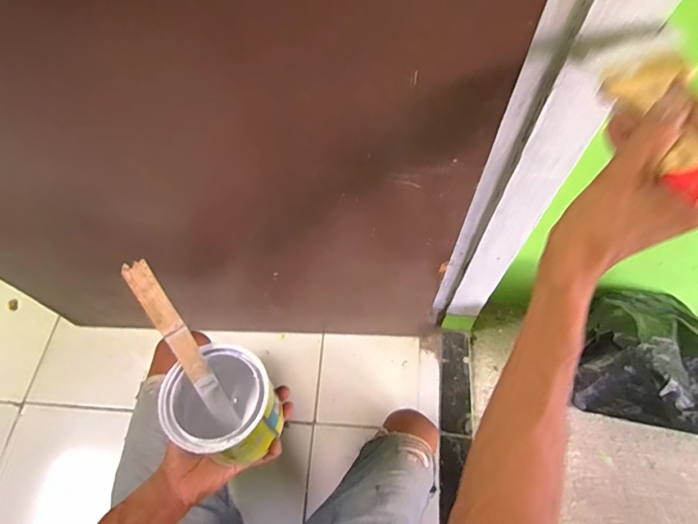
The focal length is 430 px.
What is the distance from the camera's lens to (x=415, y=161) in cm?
44.9

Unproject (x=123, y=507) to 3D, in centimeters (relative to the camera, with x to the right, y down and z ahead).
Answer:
(-24.2, 26.4, 45.7)

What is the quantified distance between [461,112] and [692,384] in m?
0.627

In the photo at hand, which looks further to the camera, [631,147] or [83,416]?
[83,416]

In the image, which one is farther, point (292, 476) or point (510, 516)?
point (292, 476)

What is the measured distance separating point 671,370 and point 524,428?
20.03 inches

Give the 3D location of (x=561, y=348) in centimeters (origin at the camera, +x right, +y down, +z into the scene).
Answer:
(14.9, 6.0, 29.7)

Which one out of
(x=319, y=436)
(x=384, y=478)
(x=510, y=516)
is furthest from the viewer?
(x=319, y=436)

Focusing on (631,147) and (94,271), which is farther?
(94,271)

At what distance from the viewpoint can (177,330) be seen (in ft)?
1.360

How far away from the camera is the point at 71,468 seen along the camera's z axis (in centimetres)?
85.7

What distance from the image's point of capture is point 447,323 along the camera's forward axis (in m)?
0.950

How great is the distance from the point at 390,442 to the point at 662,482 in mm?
572

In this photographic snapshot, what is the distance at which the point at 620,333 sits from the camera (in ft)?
2.270

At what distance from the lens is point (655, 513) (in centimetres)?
80.4

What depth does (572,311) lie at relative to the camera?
295 millimetres

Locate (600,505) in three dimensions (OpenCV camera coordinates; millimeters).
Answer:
(480, 464, 812)

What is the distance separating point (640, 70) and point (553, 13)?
0.282 ft

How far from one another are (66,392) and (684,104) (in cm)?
112.6

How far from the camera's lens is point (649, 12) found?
31.9 centimetres

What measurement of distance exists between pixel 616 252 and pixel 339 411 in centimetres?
70.9

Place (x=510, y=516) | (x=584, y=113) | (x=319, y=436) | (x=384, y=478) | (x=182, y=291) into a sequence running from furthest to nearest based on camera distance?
(x=319, y=436) > (x=182, y=291) > (x=384, y=478) > (x=584, y=113) > (x=510, y=516)

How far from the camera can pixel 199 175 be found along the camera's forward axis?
0.651 m
